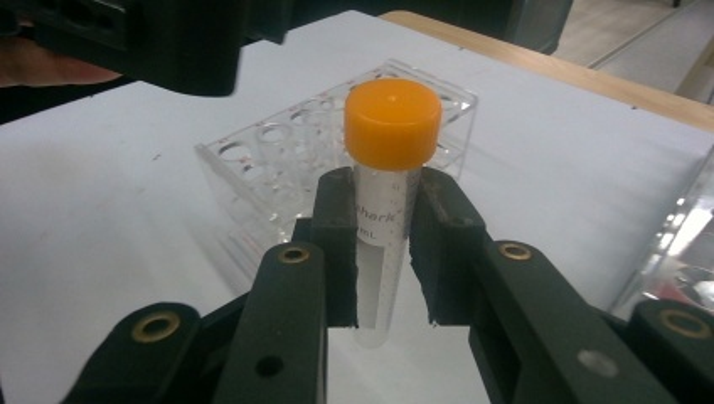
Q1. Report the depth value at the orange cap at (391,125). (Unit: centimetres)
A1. 6.5

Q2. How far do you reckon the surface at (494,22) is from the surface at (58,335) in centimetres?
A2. 153.5

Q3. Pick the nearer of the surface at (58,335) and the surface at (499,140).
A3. surface at (58,335)

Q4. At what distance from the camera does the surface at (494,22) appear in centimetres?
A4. 136.0

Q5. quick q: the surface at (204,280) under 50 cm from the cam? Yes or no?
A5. yes

